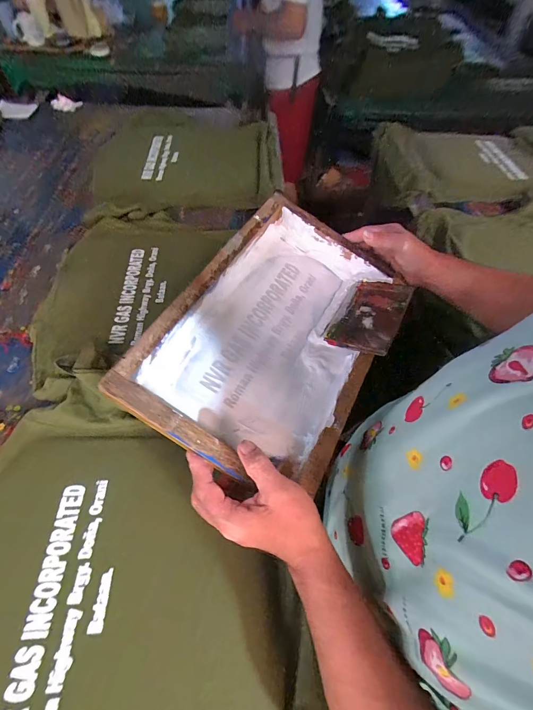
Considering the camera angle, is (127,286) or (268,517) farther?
(127,286)

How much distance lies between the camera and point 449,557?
244 mm

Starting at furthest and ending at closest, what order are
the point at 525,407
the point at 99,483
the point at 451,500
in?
the point at 99,483 > the point at 451,500 > the point at 525,407

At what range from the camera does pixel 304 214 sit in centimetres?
54.7

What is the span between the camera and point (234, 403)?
42.9 cm

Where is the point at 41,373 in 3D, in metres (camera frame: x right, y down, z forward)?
(-0.396, 0.032, 0.564)

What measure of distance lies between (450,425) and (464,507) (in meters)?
0.071

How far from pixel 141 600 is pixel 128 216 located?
2.614 ft

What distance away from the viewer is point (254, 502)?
0.319m

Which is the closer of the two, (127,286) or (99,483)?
(99,483)

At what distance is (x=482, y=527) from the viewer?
9.03 inches

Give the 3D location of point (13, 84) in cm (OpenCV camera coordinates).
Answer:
(-132.8, -142.0, 168.2)

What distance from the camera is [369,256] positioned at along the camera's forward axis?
0.551 metres

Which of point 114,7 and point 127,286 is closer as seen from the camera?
point 127,286

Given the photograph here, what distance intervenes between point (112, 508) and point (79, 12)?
2318 millimetres

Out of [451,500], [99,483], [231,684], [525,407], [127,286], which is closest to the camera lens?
[525,407]

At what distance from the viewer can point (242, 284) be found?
51.6 cm

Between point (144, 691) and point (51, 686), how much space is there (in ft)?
0.327

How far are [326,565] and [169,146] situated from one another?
1.183 meters

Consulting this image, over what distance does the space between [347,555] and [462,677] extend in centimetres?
17.5

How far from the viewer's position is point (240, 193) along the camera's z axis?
1.252 m

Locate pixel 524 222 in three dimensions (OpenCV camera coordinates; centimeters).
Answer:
(70.2, -36.0, 87.1)

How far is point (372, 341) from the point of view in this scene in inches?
17.73
